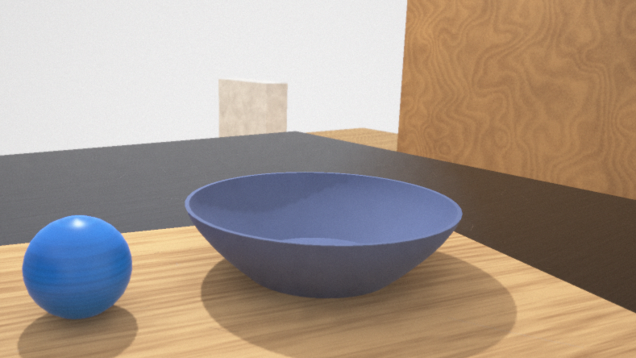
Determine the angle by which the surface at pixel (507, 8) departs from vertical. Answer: approximately 0°
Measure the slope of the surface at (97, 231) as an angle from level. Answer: approximately 36°
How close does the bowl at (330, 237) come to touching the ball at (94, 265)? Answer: approximately 2.9 cm
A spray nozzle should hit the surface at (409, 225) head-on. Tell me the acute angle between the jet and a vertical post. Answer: approximately 48°
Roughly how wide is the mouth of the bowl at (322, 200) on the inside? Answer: approximately 12.6 cm
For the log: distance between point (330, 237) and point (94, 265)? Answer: approximately 14.5 cm
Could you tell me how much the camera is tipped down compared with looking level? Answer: approximately 13°
